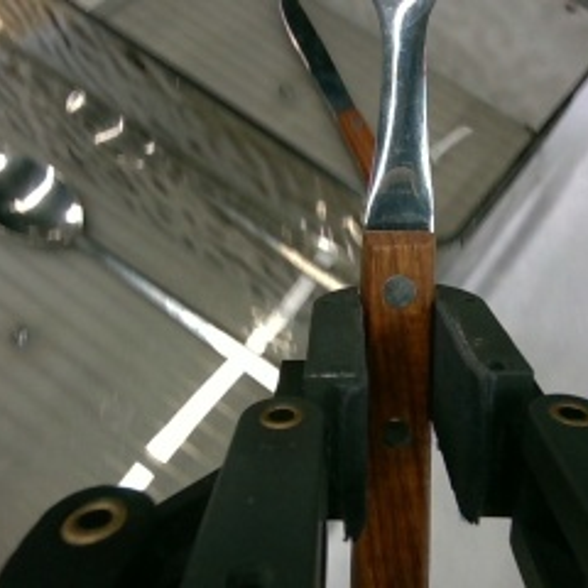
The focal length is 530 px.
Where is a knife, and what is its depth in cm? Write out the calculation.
Location: (398, 243)
Edges: (360, 292), (431, 294)
Apparent span = sqrt((431 - 360)^2 + (294 - 292)^2) = 71 px
Real span: about 1.2 cm
Depth = focal length * real span / apparent span = 530 * 1.2 / 71 = 9.0 cm
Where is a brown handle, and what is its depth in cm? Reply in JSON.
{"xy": [390, 547], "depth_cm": 9.3}
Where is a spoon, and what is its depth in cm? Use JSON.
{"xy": [23, 197], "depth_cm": 23.7}
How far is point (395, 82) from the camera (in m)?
0.089
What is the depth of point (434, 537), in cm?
21.0
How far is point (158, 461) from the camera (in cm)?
20.9
